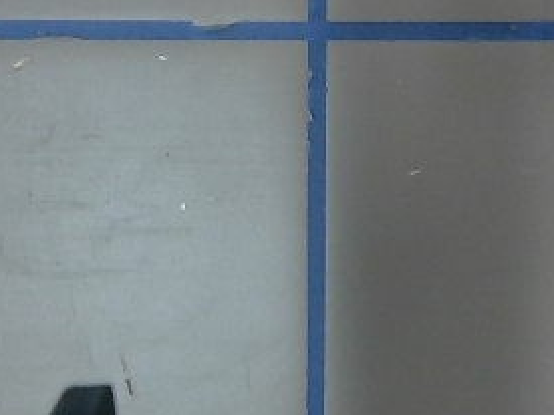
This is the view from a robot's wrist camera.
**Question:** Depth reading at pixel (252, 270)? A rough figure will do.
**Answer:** 513 mm

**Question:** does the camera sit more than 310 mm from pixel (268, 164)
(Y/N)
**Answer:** Y

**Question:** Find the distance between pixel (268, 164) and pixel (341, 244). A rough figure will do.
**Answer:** 59 mm

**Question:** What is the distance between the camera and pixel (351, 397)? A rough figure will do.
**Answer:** 527 mm

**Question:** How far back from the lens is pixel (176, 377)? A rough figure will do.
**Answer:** 529 mm

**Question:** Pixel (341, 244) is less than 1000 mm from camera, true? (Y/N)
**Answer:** Y

